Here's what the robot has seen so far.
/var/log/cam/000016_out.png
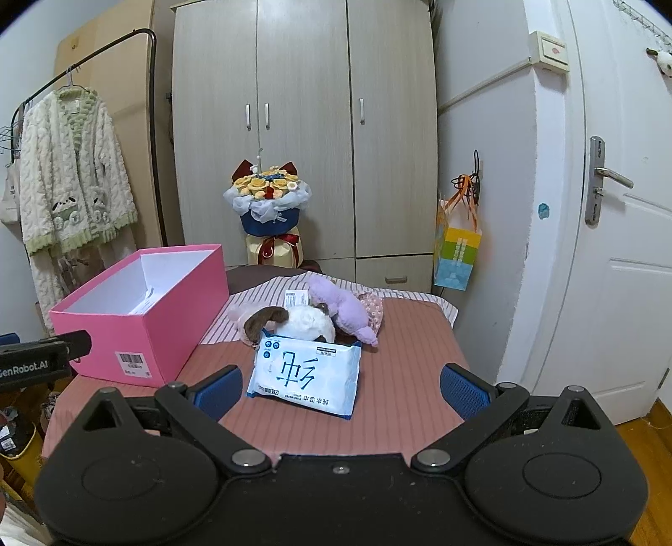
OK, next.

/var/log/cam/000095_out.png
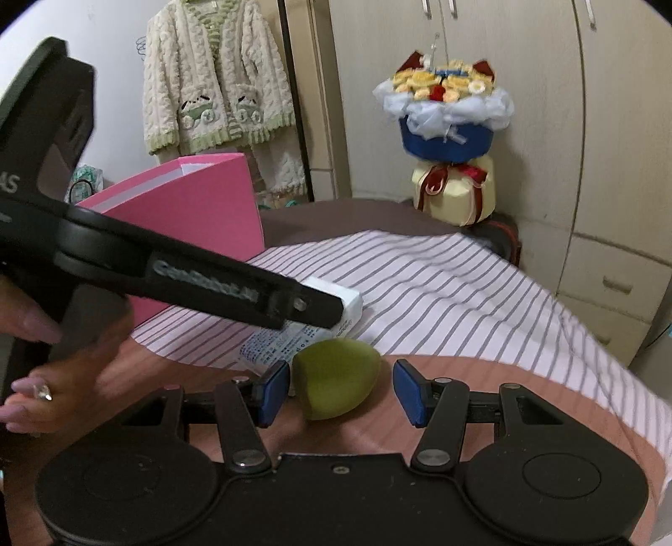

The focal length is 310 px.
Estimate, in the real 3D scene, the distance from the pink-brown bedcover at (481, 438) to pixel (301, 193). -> Going straight from the pink-brown bedcover at (481, 438) to pixel (301, 193) covers 1268 mm.
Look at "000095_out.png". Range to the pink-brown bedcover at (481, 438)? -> Along the camera's viewing axis, the pink-brown bedcover at (481, 438) is 134 mm out.
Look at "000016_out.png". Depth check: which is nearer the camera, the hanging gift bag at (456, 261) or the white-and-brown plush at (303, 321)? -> From the camera's viewpoint, the closer of the hanging gift bag at (456, 261) and the white-and-brown plush at (303, 321) is the white-and-brown plush.
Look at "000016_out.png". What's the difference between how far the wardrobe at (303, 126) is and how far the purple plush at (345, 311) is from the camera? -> Along the optical axis, the wardrobe at (303, 126) is offset behind the purple plush at (345, 311) by 625 mm.
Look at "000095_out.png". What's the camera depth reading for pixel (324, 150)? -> The camera sees pixel (324, 150) at a depth of 1119 mm.
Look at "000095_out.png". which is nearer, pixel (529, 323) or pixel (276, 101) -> Out of pixel (529, 323) and pixel (276, 101), closest to the camera is pixel (529, 323).
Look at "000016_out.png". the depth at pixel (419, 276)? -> Pixel (419, 276) appears at a camera distance of 1352 mm.
